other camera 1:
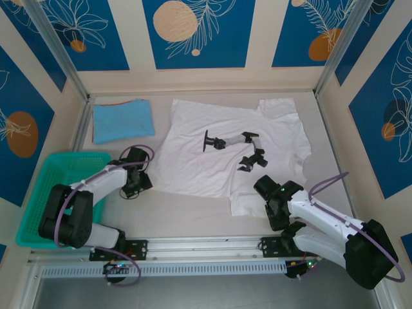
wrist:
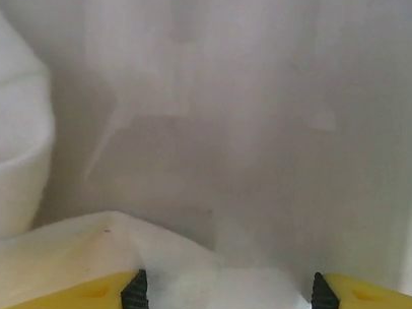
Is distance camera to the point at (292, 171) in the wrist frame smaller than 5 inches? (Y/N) Y.
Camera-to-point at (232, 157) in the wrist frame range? ~3.4 inches.
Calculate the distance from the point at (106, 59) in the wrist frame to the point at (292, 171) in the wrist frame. ~1.8 inches.
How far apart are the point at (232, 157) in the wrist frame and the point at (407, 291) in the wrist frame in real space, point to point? ~2.2 inches.
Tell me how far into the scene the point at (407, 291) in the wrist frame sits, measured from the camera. ~3.7 inches.
